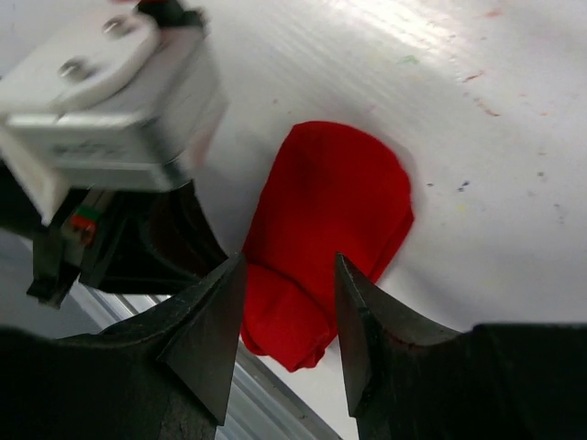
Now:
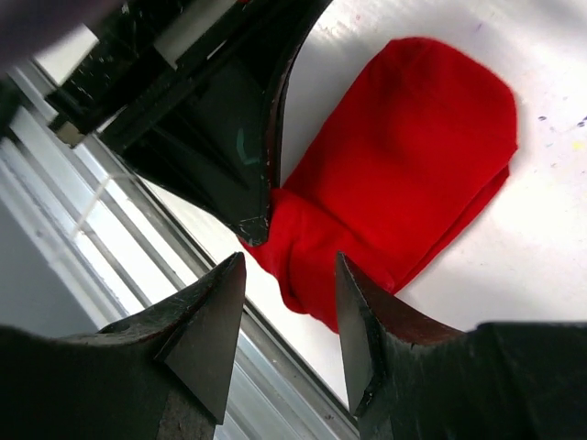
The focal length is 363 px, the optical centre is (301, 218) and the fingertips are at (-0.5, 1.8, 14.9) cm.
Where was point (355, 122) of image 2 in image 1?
[280, 194]
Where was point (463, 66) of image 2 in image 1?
[355, 138]
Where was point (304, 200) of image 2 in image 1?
[254, 265]
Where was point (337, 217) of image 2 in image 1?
[283, 274]
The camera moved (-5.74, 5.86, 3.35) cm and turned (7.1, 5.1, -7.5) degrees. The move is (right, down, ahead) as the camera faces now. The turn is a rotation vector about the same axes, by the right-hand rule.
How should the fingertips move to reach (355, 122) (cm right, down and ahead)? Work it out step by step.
Same point in image 1: (280, 194)
Lens distortion: small
Corrected for the turn = (280, 194) rotated by (-7.1, -5.1, 7.5) degrees = (248, 234)
Shift in y = 234 − 122 = 112 px
Pixels from centre = 234 − 218 = 16 px
Depth = (focal length × move down − pixels from centre × move ahead) / shift = (363 × 5.86 − 16 × 3.35) / 112 = (2127.18 − 53.6) / 112 = 2073.58 / 112 = 18.5 cm
Right of the camera = (x − centre x) × depth / focal length = (355 − 301) × 18.5 / 363 = 2.8 cm
Down from the camera = (y − centre y) × depth / focal length = (122 − 218) × 18.5 / 363 = -4.9 cm
Offset = (right, down, depth) − fingertips = (2.8, -4.9, 18.5) − (-0.5, 1.8, 14.9) = (3.3, -6.7, 3.6) cm
Between the fingers? no
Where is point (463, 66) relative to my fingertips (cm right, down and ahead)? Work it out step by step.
Same point in image 1: (355, 138)
Lens distortion: small
Corrected for the turn = (355, 138) rotated by (-7.1, -5.1, 7.5) degrees = (328, 190)
Shift in x = 328 − 463 = -135 px
Pixels from centre = 328 − 301 = 27 px
Depth = (focal length × move right − pixels from centre × move ahead) / shift = (363 × (-5.74) − 27 × 3.35) / (-135) = (-2083.62 − 90.45) / (-135) = -2174.07 / (-135) = 16.1 cm
Right of the camera = (x − centre x) × depth / focal length = (463 − 301) × 16.1 / 363 = 7.2 cm
Down from the camera = (y − centre y) × depth / focal length = (66 − 218) × 16.1 / 363 = -6.7 cm
Offset = (right, down, depth) − fingertips = (7.2, -6.7, 16.1) − (-0.5, 1.8, 14.9) = (7.7, -8.5, 1.2) cm
Between the fingers? no
